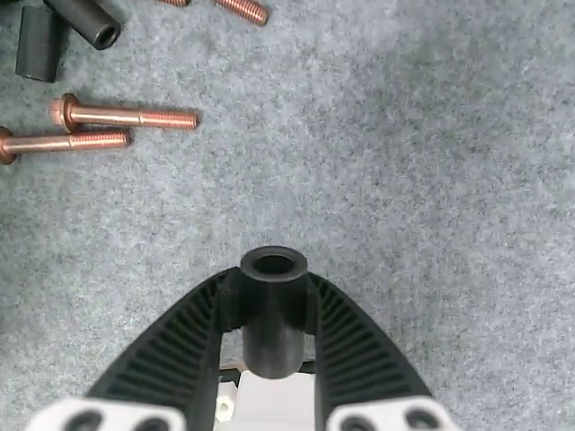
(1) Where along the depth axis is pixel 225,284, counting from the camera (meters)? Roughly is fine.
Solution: Maybe 0.12 meters.
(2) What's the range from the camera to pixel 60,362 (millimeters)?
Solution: I'd say 251 millimeters.
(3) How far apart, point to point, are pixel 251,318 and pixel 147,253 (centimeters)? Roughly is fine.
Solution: It's about 14 centimeters.
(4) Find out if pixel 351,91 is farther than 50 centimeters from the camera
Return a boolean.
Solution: false
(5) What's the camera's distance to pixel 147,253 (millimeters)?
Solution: It's roughly 240 millimeters from the lens.
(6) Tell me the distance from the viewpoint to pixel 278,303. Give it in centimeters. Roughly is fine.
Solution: Close to 12 centimeters.
